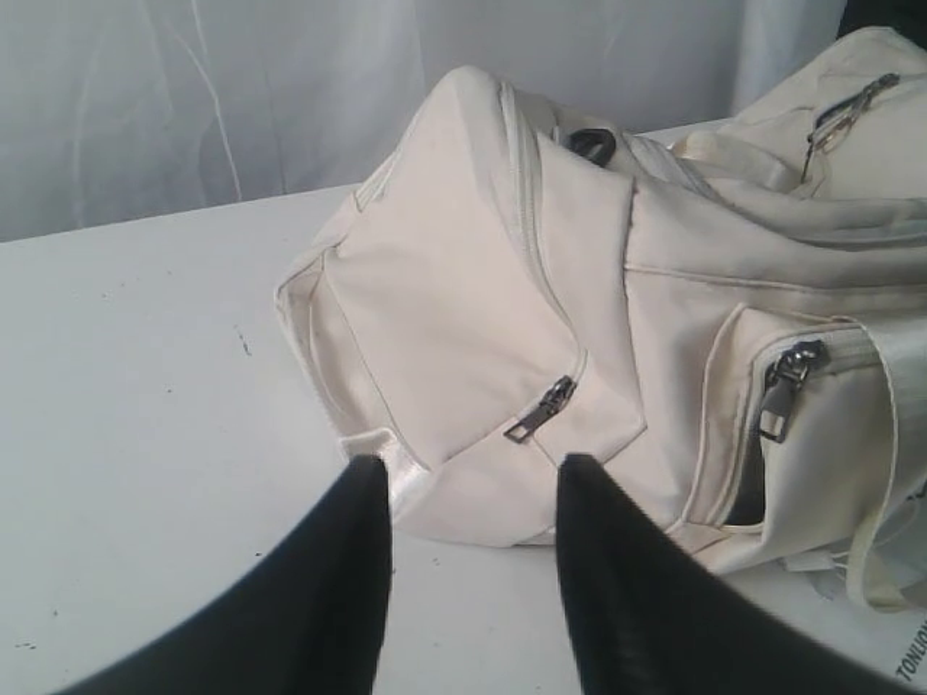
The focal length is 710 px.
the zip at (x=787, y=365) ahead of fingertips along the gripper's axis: 113 mm
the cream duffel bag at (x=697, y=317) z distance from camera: 251 mm
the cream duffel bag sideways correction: Right 81 mm
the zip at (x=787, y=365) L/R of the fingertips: Right
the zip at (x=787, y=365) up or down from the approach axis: Down
